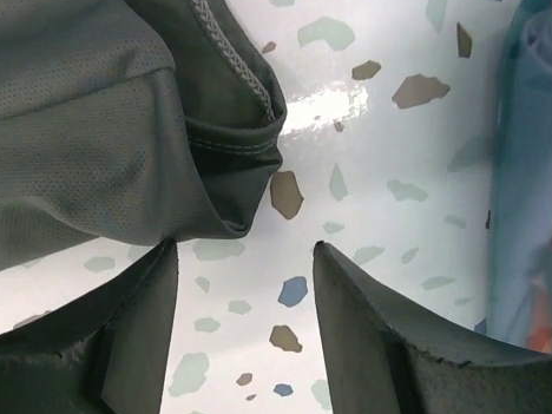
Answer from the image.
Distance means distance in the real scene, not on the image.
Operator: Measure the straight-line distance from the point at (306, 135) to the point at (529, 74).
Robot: Approx. 2.9 inches.
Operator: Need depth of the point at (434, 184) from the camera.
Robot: Approx. 7.5 inches.
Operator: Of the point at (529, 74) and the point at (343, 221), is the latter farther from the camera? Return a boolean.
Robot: True
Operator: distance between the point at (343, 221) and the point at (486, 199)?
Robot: Approx. 2.4 inches.
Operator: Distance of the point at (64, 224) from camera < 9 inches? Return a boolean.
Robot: True
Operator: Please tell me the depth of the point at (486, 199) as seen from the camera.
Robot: Approx. 7.8 inches.
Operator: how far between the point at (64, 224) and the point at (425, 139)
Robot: Approx. 5.3 inches.
